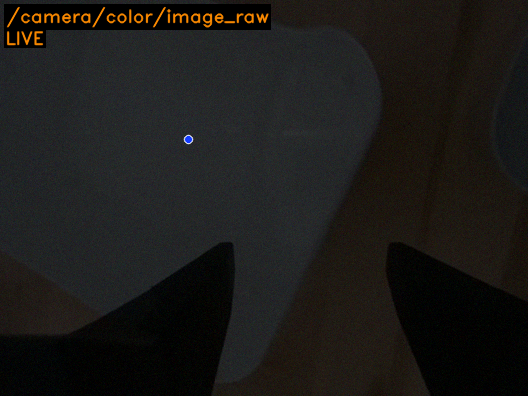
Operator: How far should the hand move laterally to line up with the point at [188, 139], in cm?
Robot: 7.0 cm left.
